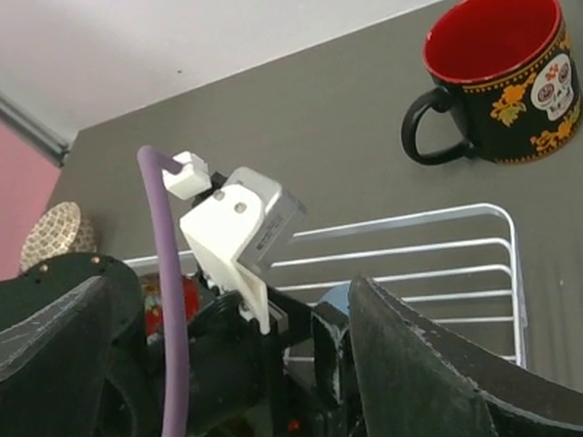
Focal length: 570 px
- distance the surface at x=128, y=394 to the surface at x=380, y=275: 0.323 m
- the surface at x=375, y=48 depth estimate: 0.692 m
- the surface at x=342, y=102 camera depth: 0.671 m
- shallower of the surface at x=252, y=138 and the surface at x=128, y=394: the surface at x=128, y=394
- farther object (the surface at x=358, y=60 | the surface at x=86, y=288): the surface at x=358, y=60
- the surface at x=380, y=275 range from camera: 0.524 m
